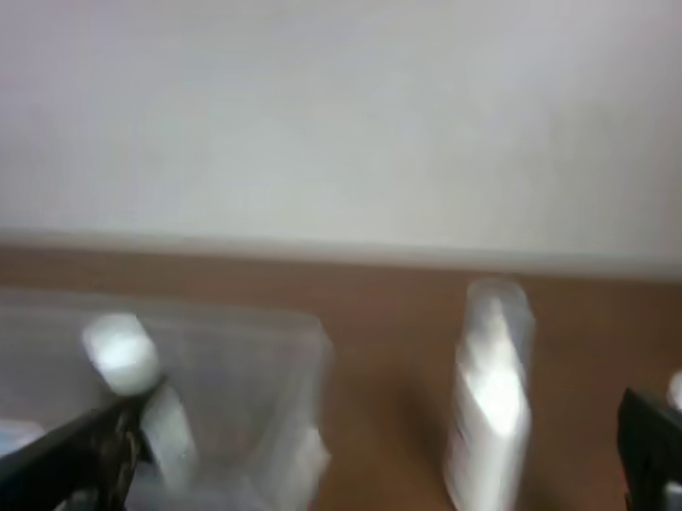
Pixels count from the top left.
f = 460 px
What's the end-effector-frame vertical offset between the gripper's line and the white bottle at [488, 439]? 11.6 centimeters down relative to the gripper axis.
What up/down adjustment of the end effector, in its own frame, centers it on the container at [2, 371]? The up/down move of the end effector in its own frame that lines it up with the container at [2, 371] is 16.0 centimeters down.
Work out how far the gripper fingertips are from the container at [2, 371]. The fingertips are 38.6 centimeters from the container at [2, 371].
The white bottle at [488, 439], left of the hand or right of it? My answer: right.
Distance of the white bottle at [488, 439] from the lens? About 23.9 centimeters from the camera.
